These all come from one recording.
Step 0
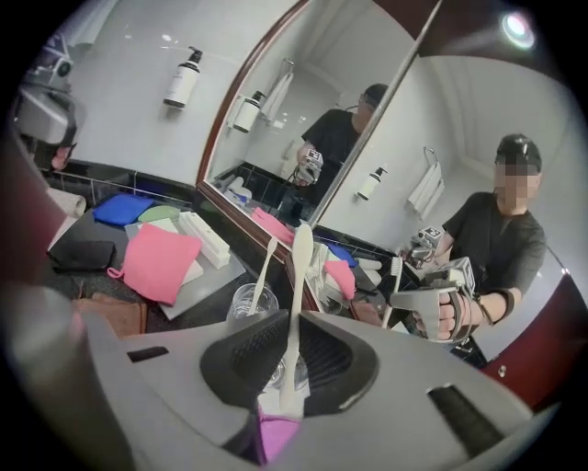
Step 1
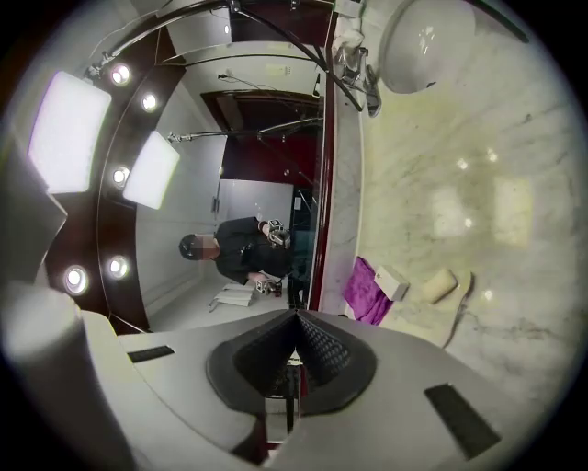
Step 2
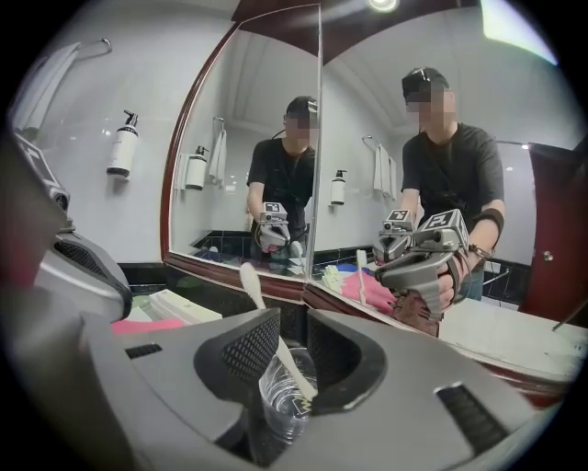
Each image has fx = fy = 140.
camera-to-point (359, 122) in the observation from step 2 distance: 74.8 cm.
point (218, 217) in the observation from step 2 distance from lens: 134.2 cm.
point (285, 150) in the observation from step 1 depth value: 162.9 cm.
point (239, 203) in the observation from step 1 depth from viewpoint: 232.3 cm.
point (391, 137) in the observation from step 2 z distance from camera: 112.4 cm.
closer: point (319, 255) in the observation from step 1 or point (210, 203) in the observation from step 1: Point (319, 255) in the observation from step 1.
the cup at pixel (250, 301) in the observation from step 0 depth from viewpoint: 23.2 cm.
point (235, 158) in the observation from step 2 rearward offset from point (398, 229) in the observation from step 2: 97.6 cm.
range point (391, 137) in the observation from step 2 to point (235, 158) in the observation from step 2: 172.5 cm.
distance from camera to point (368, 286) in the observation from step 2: 37.9 cm.
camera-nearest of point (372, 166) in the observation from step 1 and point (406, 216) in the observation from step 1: Point (406, 216) in the observation from step 1.
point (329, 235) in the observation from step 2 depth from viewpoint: 68.1 cm.
